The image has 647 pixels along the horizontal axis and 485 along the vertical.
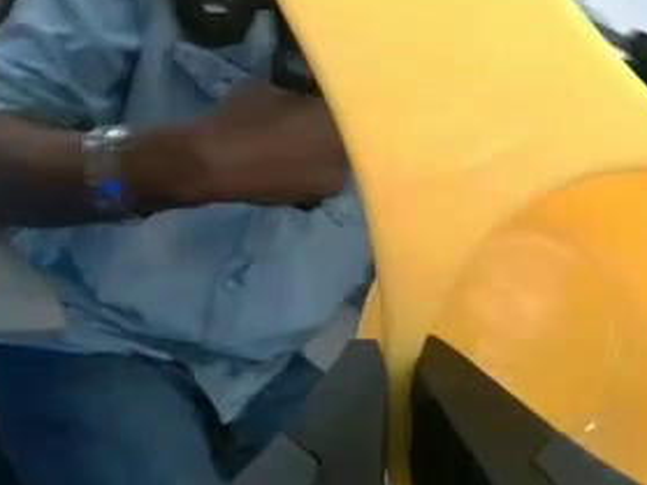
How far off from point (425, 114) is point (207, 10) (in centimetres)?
37.3

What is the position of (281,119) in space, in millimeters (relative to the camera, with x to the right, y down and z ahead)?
(-29, -83, 505)

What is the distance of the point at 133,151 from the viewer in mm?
541

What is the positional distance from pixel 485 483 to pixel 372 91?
0.198 feet

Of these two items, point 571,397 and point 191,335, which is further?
point 191,335

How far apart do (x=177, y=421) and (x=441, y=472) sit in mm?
706

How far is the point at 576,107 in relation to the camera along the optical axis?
4.25 inches

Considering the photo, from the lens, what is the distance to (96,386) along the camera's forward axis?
28.73 inches

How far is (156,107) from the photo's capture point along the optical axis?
0.703 metres

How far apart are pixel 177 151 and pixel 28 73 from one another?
226 mm

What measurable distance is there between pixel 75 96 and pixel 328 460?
665 mm

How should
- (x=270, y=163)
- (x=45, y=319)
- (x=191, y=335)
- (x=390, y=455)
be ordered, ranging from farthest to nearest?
(x=191, y=335) > (x=45, y=319) > (x=270, y=163) > (x=390, y=455)

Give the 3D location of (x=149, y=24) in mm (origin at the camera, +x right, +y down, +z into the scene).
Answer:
(-163, -204, 694)

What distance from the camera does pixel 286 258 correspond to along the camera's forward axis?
0.795 m

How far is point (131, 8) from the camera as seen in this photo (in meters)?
0.689

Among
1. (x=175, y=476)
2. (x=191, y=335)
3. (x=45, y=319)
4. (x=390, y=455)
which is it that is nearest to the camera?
(x=390, y=455)

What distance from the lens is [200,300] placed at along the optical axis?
774mm

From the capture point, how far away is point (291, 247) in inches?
31.27

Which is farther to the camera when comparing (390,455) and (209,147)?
(209,147)

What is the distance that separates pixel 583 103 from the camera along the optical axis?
0.354 ft

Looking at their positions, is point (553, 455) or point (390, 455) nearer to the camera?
point (553, 455)

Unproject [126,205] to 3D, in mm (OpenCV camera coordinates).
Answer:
(-149, -28, 560)

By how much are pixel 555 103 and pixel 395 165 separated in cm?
2.5
